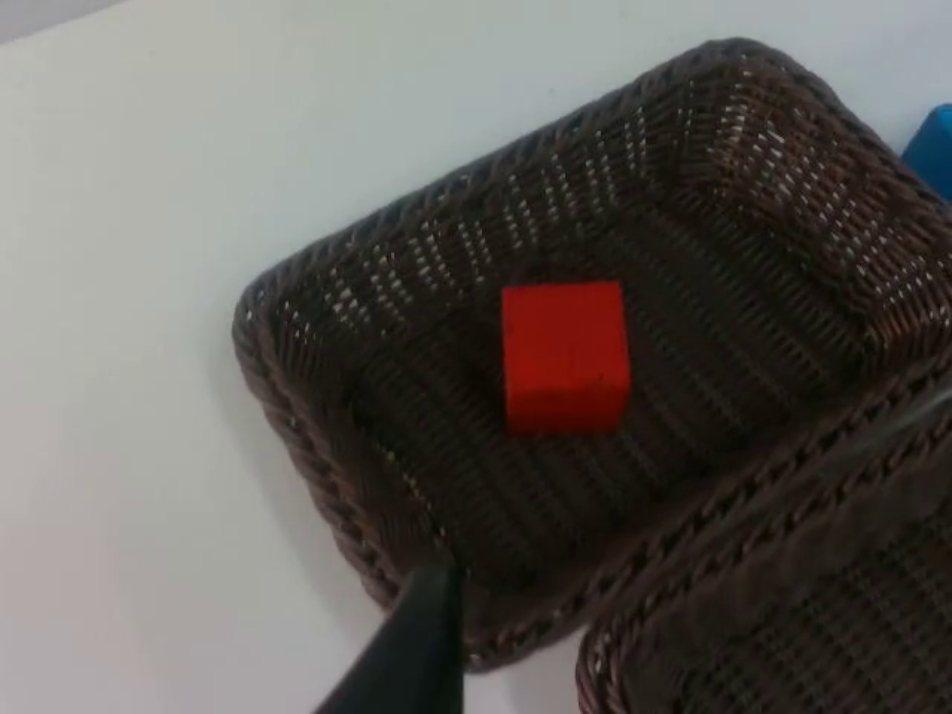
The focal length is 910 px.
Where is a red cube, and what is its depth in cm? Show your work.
Location: (561, 357)
Edge pixels: (563, 284), (569, 430)
Apparent size = √((569 − 563)² + (430 − 284)²) = 146 px
Actual size ≈ 6.4 cm
Depth = focal length × actual size ÷ apparent size = 910 × 6.4 ÷ 146 = 39.9 cm
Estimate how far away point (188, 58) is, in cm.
52.2
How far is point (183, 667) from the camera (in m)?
0.381
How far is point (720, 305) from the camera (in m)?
0.433
